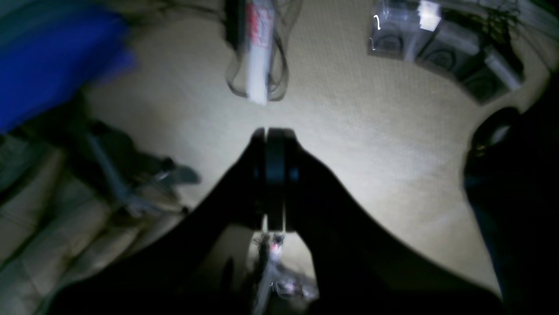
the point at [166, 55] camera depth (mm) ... 202
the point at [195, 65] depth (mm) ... 201
